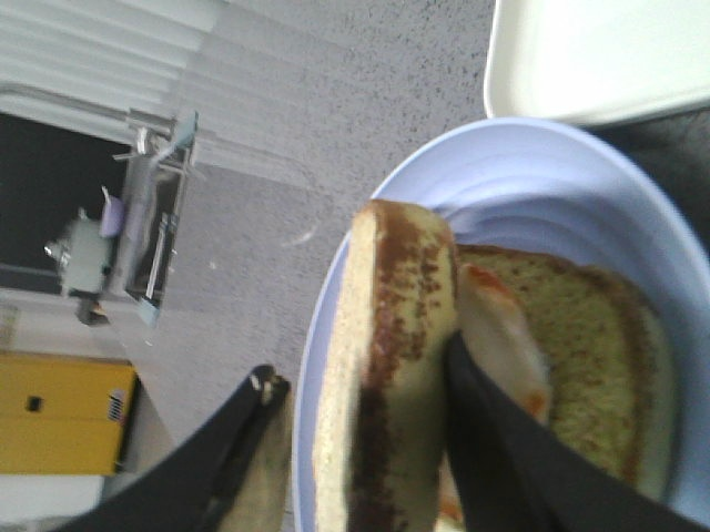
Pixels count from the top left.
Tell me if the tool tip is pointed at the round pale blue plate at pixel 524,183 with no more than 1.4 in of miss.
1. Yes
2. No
2. No
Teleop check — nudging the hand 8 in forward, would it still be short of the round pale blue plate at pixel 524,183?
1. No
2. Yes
1. No
